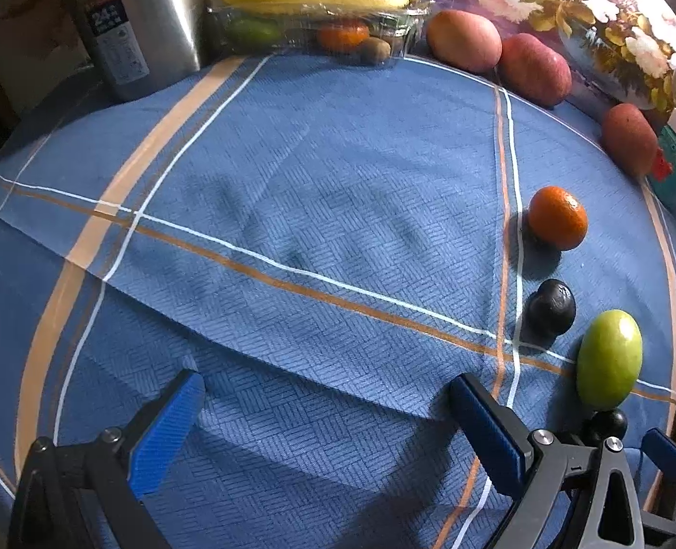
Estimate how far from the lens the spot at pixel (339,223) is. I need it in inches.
About 5.3 in from the camera.
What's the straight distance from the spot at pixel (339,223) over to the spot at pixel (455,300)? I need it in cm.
6.3 cm
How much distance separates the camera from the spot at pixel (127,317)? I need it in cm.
That's 11.1 cm.
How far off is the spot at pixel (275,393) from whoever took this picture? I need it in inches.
It's 4.1 in away.
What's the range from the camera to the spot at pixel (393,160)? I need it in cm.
Somewhere near 15.2 cm.
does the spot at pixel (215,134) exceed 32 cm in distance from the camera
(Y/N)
N
